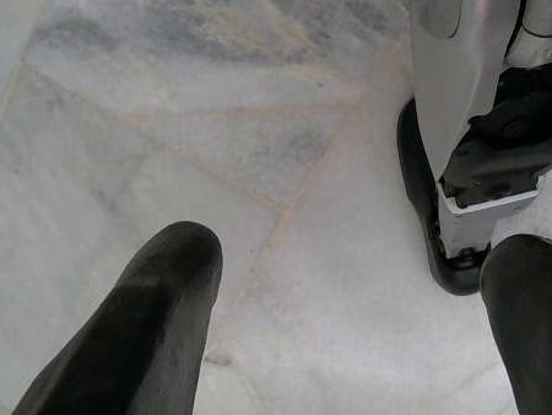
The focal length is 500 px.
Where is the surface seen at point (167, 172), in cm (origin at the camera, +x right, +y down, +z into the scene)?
(-11.4, -3.6, 54.3)

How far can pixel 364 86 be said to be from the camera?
49.6 cm

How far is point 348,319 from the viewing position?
1.749 feet

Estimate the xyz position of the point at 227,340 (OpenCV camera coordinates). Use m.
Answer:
(-0.054, 0.150, 0.559)

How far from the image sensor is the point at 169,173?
21.37 inches

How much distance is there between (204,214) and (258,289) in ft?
0.33

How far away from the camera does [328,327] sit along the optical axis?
53.8cm

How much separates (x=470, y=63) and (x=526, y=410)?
142mm

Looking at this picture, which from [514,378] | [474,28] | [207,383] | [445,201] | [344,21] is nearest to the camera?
[514,378]

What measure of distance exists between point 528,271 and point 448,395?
19.72 inches

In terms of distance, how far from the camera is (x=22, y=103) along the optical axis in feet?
1.85

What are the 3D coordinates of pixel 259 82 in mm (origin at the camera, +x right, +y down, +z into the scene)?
(-16, -125, 514)

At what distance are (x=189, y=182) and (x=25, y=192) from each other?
18.9cm

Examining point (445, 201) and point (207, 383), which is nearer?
point (445, 201)

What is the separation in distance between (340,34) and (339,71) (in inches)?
1.36

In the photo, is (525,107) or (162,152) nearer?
(525,107)

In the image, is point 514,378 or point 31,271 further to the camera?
point 31,271

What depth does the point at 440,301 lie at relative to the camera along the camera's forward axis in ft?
1.69

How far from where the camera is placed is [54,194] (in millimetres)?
571

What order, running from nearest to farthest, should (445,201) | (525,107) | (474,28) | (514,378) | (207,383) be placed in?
(514,378) → (474,28) → (525,107) → (445,201) → (207,383)

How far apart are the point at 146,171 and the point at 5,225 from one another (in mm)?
182

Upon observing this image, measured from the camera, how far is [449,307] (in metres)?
0.51

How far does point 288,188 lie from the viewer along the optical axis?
0.52 m
